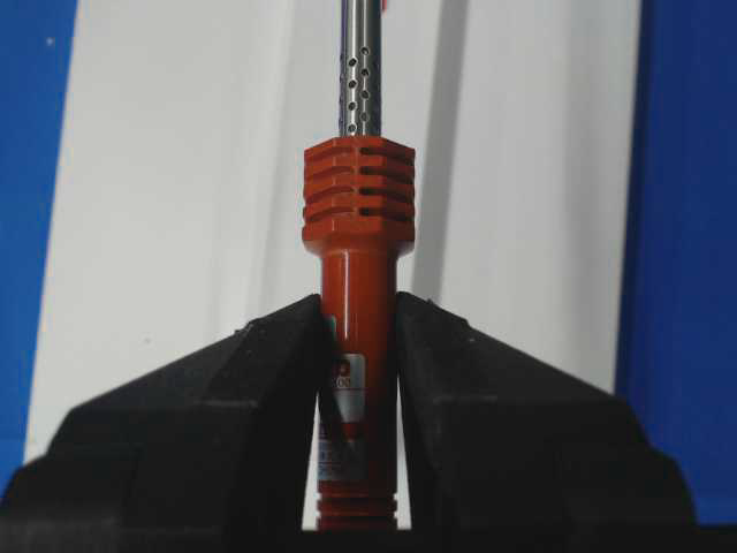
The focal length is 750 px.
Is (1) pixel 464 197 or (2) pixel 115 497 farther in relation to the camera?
(1) pixel 464 197

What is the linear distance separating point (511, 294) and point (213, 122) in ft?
0.447

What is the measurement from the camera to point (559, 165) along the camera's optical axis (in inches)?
11.87

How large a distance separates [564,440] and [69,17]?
289 millimetres

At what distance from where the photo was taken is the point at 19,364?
0.287m

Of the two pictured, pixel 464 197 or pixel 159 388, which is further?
pixel 464 197

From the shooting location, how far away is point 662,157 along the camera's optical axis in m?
0.304

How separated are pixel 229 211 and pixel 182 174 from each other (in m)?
0.024

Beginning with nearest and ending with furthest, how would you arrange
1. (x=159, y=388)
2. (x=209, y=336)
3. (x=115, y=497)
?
(x=115, y=497), (x=159, y=388), (x=209, y=336)

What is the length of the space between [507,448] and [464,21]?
0.856ft

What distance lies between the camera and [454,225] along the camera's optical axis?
0.975 feet

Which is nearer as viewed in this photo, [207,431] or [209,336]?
[207,431]

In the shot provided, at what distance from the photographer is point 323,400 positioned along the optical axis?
15.1cm

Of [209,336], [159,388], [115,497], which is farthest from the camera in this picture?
[209,336]

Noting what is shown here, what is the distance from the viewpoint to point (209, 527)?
0.067 metres

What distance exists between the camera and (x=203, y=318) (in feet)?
0.950

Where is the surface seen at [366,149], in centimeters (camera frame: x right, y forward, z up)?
(0.1, 15.4, 2.8)

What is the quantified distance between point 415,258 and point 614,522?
0.227 metres

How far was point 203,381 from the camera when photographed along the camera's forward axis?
0.306 ft

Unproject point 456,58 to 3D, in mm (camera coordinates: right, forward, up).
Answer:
(38, 303, 93)

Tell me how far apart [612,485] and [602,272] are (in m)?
0.237

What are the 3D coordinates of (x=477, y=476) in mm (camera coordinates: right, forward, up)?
(11, 75, -19)

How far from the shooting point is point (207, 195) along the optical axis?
0.966ft
